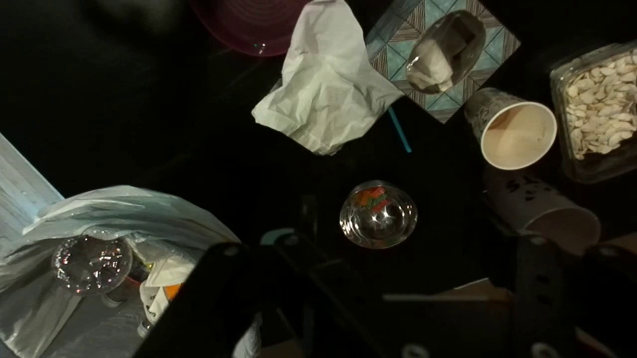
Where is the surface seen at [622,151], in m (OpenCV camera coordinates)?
(0.455, -0.043, 0.552)

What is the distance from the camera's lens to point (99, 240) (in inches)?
13.53

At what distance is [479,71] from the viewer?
39.1cm

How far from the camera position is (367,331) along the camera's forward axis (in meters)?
0.074

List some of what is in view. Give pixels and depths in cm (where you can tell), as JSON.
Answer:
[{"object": "box", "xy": [493, 52], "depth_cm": 38.2}, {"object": "whole napkin", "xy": [328, 84], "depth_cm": 51.4}, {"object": "glass bowl", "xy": [378, 218]}]

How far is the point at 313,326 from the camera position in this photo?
10.3 cm

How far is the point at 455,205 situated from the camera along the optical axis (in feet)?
2.065

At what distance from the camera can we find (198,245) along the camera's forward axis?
0.357 m

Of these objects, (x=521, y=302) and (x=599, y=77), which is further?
(x=599, y=77)

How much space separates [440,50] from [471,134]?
0.180 meters

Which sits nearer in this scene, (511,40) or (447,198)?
(511,40)

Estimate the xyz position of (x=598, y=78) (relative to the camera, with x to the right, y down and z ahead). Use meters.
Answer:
(0.371, -0.136, 0.489)

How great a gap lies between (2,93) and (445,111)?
633 millimetres

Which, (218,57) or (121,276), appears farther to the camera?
(218,57)

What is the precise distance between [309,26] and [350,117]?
0.134 m

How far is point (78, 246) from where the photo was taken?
333 mm

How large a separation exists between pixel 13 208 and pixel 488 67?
74.80 inches

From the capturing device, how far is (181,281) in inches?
16.18
